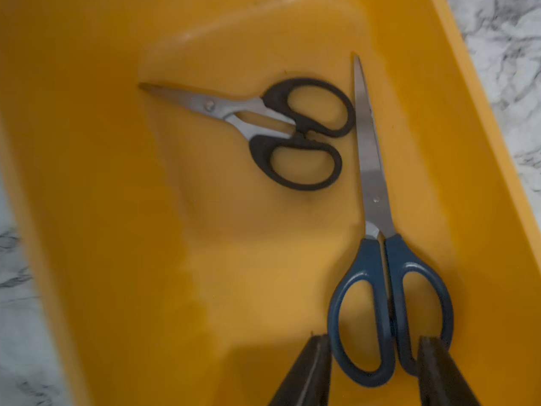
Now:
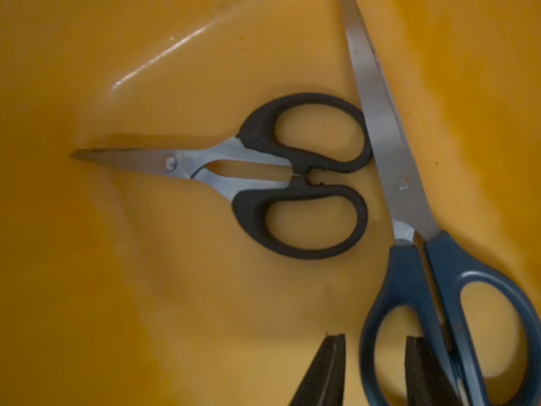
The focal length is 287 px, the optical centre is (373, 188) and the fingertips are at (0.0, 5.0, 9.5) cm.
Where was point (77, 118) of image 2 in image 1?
[139, 61]
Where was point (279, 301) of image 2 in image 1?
[273, 218]
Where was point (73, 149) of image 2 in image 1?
[138, 82]
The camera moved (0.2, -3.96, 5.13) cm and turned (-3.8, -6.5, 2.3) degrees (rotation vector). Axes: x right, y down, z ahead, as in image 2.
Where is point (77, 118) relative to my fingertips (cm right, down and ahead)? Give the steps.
In image 1: (139, 61)
Lens distortion: small
Without the rotation = (139, 61) rotated by (3.8, 6.5, -2.3) degrees = (178, 58)
Disparity in x = 178 − 77 = 101 px
Pixels from centre = 178 − 373 = -195 px
Depth = (focal length × move right − pixels from centre × move ahead) / disparity = (287 × 0.2 − (-195) × 5.13) / 101 = (57.4 − (-1000.35)) / 101 = 1057.75 / 101 = 10.5 cm
Right of the camera ≈ -10.9 cm
Down from the camera ≈ -2.4 cm
From the fingertips = (right, down, depth) − fingertips = (-10.9, -2.4, 10.5) − (0.0, 5.0, 9.5) = (-10.9, -7.4, 1.0) cm
Between the fingers? no
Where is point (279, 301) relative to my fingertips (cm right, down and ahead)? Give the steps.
In image 1: (273, 218)
Lens distortion: small
Without the rotation = (273, 218) rotated by (3.8, 6.5, -2.3) degrees = (310, 201)
Disparity in y = 201 − 301 = -100 px
Pixels from centre = 201 − 188 = 13 px
Depth = (focal length × move down − pixels from centre × move ahead) / disparity = (287 × (-3.96) − 13 × 5.13) / (-100) = (-1136.52 − 66.69) / (-100) = -1203.21 / (-100) = 12.0 cm
Right of the camera ≈ -4.0 cm
Down from the camera ≈ 4.5 cm
From the fingertips = (right, down, depth) − fingertips = (-4.0, 4.5, 12.0) − (0.0, 5.0, 9.5) = (-4.0, -0.5, 2.5) cm
Between the fingers? no
